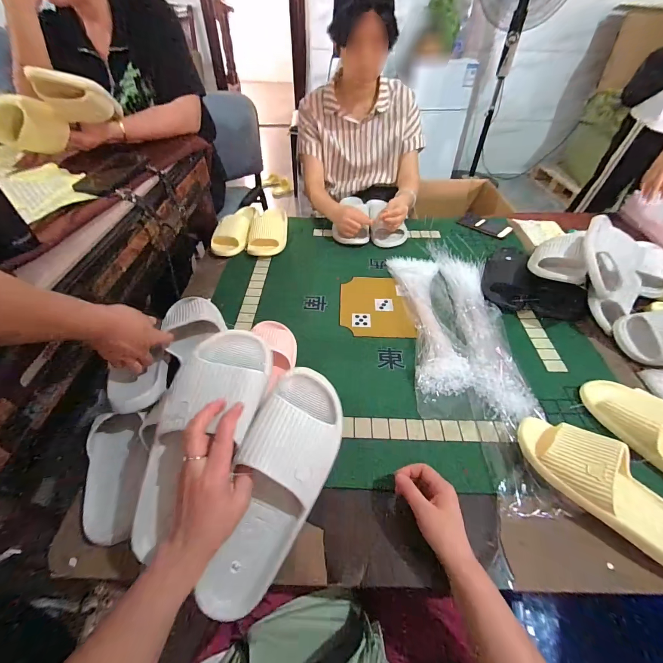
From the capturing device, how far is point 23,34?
2.591 ft

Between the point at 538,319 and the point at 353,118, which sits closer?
the point at 538,319

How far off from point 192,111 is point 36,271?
0.735 meters

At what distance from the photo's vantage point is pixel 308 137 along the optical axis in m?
1.143

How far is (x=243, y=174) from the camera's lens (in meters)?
1.410

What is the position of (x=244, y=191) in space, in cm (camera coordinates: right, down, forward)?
(-38.0, -61.5, 140.8)

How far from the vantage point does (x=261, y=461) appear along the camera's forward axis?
0.352 m

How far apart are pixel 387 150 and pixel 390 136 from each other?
0.150 feet

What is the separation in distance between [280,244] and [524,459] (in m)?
0.799

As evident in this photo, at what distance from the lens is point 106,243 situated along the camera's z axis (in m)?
0.561

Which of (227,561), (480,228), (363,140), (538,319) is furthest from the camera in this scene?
(363,140)

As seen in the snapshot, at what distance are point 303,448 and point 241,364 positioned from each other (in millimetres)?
130

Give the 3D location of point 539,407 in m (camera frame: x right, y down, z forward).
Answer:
(0.373, 0.137, 0.577)

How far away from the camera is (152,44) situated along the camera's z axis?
0.909 m

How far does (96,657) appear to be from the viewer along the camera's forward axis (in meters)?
0.292

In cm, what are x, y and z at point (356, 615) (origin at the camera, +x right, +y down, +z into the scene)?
(3.8, 43.2, 48.7)

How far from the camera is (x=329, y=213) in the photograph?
986 millimetres

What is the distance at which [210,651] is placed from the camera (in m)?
0.455

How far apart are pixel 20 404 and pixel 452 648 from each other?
64.4 centimetres

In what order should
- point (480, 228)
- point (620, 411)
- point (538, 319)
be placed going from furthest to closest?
point (480, 228) > point (538, 319) > point (620, 411)

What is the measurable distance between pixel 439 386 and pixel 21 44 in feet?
4.202

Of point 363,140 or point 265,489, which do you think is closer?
point 265,489

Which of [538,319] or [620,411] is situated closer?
[620,411]
